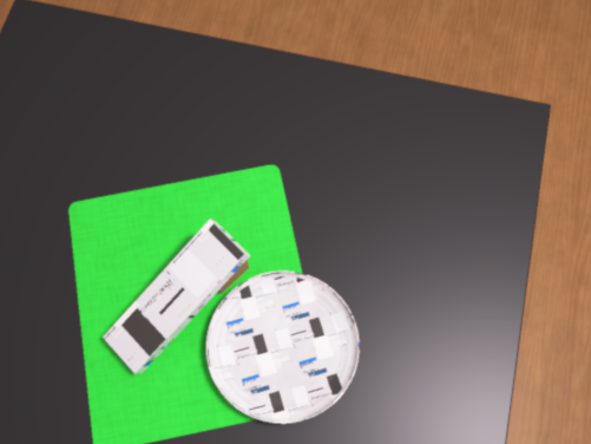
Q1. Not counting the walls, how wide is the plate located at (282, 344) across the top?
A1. 177mm

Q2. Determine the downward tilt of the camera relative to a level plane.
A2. 69 deg

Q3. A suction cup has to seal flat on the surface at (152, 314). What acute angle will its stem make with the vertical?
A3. 18 deg

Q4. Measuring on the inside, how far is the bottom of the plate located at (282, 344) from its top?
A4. 16mm

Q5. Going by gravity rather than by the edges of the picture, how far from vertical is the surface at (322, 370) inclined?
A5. 90 deg

